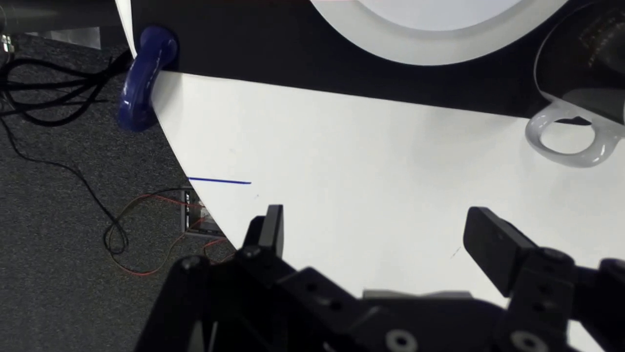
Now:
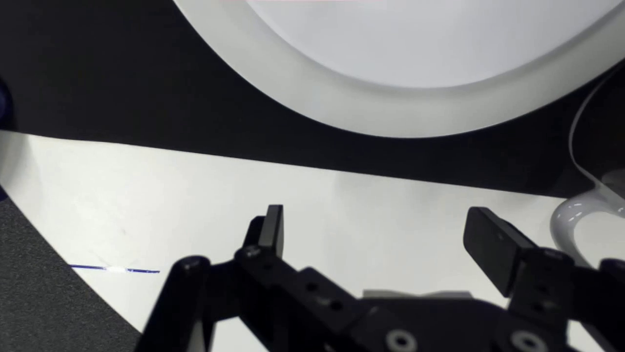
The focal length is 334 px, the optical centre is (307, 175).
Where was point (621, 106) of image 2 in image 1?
[561, 41]
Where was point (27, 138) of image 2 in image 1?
[181, 76]
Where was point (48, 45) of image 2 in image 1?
[207, 14]
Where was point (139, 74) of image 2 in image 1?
[259, 31]
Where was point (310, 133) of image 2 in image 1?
[363, 71]
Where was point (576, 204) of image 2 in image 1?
[541, 116]
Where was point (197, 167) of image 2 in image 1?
[287, 97]
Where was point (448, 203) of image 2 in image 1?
[456, 122]
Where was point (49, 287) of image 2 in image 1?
[84, 282]
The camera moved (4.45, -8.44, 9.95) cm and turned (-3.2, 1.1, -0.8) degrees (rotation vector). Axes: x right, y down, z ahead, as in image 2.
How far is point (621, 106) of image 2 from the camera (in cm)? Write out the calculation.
Match in image 1: (561, 41)
Lens distortion: small
Without the rotation = (561, 41) rotated by (3.2, -1.1, 0.8) degrees = (559, 25)
Disparity in y = 25 - 106 = -81 px
Pixels from centre = 25 - 175 = -150 px
Depth = (focal length · move down - pixels from centre · move ahead) / disparity = (334 · (-8.44) - (-150) · 9.95) / (-81) = (-2818.96 - (-1492.5)) / (-81) = -1326.46 / (-81) = 16.4 cm
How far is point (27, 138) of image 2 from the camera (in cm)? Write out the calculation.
Match in image 1: (181, 76)
Lens distortion: small
Without the rotation = (181, 76) rotated by (3.2, -1.1, 0.8) degrees = (173, 53)
Disparity in x = 173 - 27 = 146 px
Pixels from centre = 173 - 307 = -134 px
Depth = (focal length · move right - pixels from centre · move ahead) / disparity = (334 · 4.45 - (-134) · 9.95) / 146 = (1486.3 - (-1333.3)) / 146 = 2819.6 / 146 = 19.3 cm
